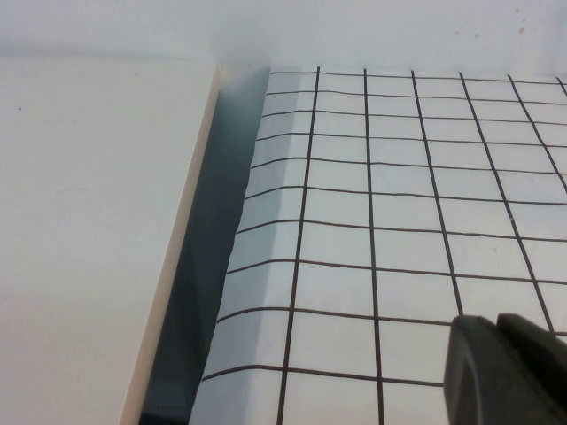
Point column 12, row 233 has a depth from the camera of 39 centimeters.
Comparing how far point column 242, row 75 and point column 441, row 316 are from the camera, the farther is point column 242, row 75.
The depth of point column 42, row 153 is 46 centimeters.
